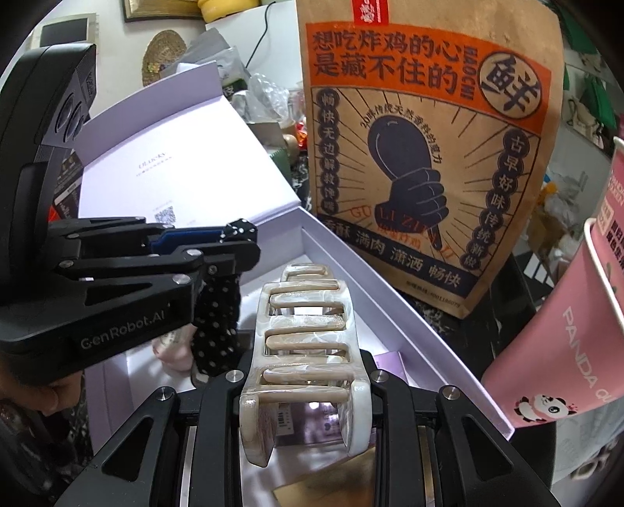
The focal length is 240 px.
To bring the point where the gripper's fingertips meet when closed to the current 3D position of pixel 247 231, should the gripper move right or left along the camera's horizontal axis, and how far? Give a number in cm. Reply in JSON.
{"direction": "left", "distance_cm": 3.9}

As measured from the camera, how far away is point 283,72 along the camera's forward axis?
64.2 centimetres

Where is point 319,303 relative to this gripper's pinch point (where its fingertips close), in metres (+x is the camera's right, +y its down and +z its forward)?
(0.003, -0.023, -0.042)

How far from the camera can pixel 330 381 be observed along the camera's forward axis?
0.233 ft

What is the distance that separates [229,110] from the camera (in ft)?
0.779

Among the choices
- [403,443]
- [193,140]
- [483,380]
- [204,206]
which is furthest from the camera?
[193,140]

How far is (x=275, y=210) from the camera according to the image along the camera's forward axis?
0.631ft

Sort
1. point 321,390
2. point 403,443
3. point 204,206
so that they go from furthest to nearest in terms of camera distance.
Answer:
1. point 204,206
2. point 321,390
3. point 403,443

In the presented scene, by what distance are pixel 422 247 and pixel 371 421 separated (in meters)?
0.125

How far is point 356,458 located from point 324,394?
9.2 cm

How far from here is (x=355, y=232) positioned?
187 mm

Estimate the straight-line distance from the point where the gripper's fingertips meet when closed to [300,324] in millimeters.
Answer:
51

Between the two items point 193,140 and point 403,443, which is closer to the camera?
point 403,443

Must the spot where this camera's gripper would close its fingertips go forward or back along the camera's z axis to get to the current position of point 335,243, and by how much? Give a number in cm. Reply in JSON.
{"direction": "forward", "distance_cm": 4.1}

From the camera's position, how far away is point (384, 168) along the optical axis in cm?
13.6

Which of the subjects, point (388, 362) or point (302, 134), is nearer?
point (388, 362)

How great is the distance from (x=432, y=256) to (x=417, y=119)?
0.301 ft

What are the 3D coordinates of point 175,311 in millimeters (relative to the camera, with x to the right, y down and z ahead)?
(-47, 16, 76)

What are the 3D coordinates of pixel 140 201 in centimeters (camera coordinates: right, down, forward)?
(-16.0, -6.3, 18.4)

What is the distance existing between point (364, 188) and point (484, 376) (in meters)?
0.163

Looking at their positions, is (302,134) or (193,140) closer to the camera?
(193,140)

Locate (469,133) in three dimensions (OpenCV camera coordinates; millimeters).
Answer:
(83, -68, 88)

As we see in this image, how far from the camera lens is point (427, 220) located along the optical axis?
0.139 m

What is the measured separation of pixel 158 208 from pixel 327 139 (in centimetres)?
15.5

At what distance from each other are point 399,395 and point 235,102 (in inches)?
14.67

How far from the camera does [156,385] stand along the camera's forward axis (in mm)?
157

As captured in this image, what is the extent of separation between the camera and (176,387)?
6.14 inches
